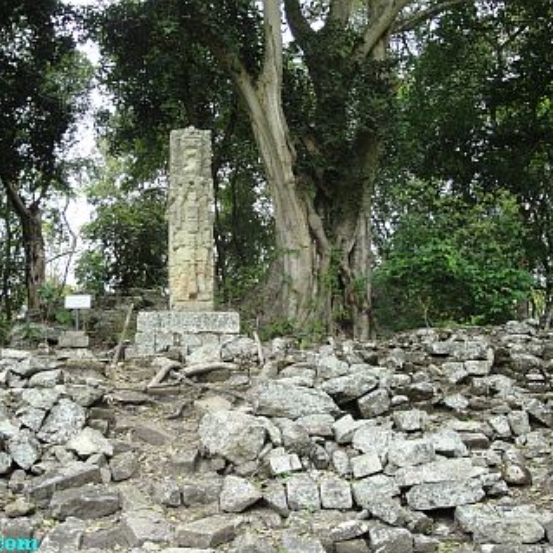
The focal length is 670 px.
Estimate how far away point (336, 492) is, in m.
4.555
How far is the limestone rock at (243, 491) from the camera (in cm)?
452.3
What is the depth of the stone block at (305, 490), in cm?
456.2
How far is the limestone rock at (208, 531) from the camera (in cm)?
411.7
